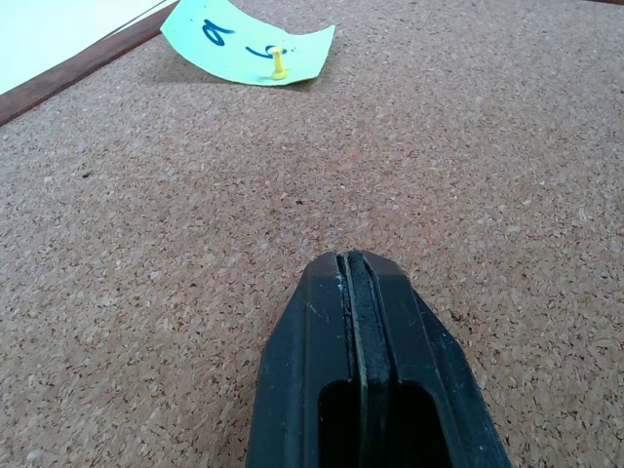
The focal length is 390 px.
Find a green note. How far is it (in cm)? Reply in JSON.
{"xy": [228, 43], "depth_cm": 19.0}
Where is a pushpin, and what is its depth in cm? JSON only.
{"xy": [280, 73], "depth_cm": 17.8}
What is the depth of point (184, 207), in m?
0.127
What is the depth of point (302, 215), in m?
0.123
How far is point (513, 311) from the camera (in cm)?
10.0
